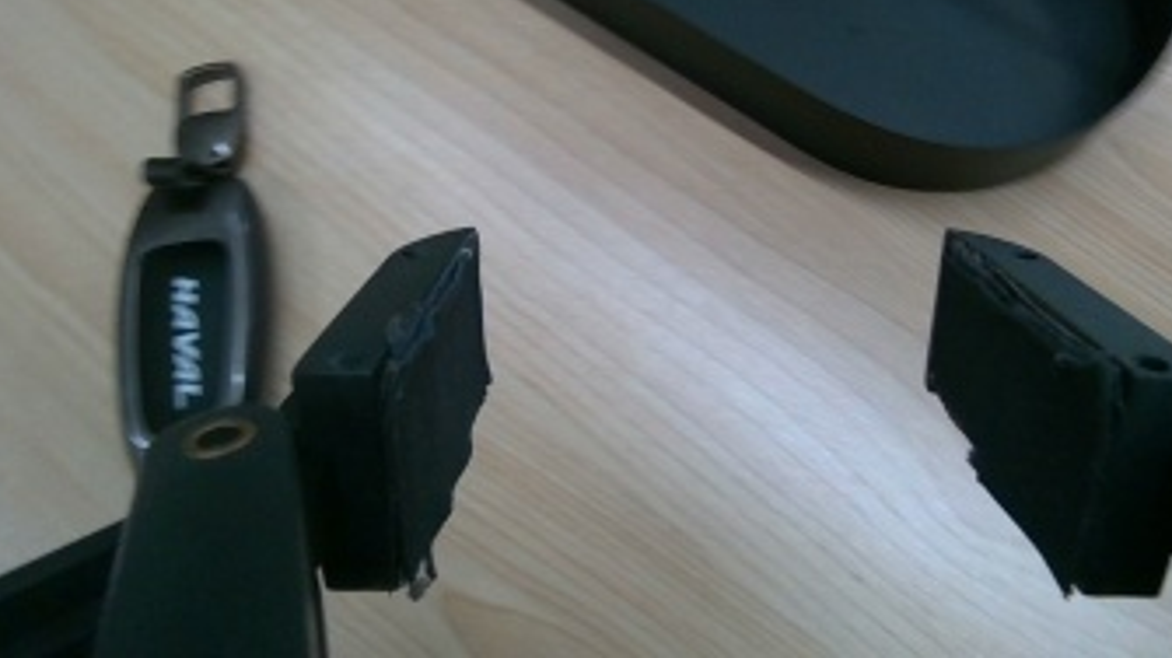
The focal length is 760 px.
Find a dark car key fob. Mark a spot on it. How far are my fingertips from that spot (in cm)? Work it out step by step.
Where the fingertips would meet: pixel (702, 295), depth: about 11.2 cm
Dark car key fob: pixel (194, 299), depth: about 20.7 cm
Forward = object depth - fingertip depth = 20.7 - 11.2 = 9.5 cm
Right of the fingertips: about -13.1 cm
Down from the fingertips: about 0.8 cm
Total distance = sqrt(forward^2 + right^2 + down^2) = sqrt(9.5^2 + (-13.1)^2 + 0.8^2) = 16.2 cm
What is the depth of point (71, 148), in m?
0.245
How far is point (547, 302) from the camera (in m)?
0.225
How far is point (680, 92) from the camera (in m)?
0.253
